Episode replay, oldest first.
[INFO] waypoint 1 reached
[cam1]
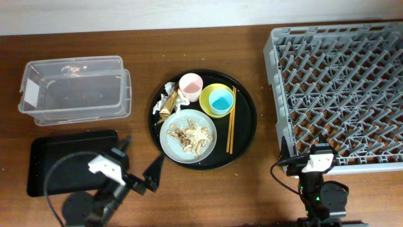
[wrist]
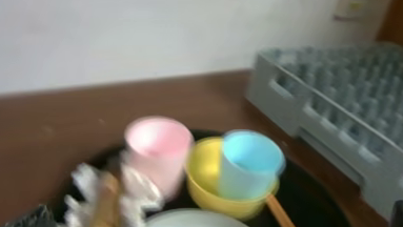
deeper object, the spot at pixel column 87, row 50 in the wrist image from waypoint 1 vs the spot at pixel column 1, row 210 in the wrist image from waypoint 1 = the spot at pixel column 87, row 50 in the wrist image from waypoint 1
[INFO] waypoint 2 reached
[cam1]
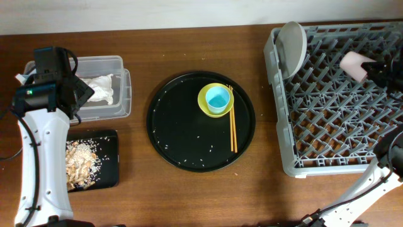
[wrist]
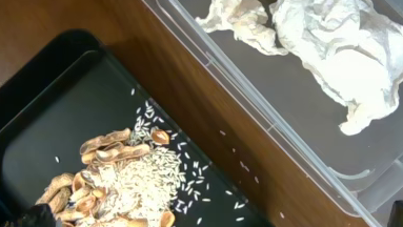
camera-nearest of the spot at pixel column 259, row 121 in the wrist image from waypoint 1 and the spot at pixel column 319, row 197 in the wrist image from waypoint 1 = the spot at pixel column 319, row 197 in the wrist image from waypoint 1
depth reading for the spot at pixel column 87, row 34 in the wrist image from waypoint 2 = 12.5 inches
